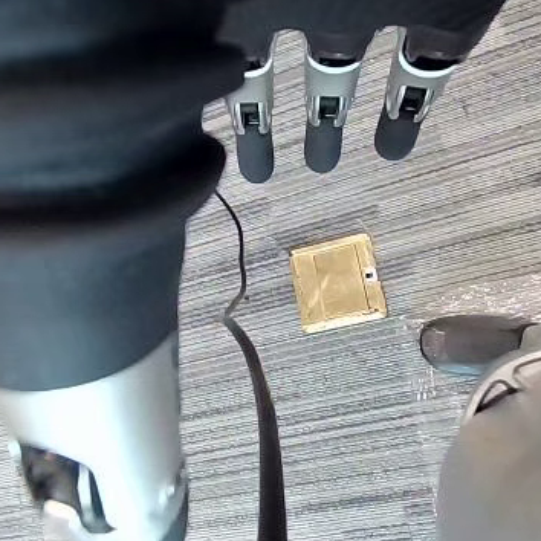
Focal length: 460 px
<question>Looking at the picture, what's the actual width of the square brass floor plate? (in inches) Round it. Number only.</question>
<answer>4</answer>
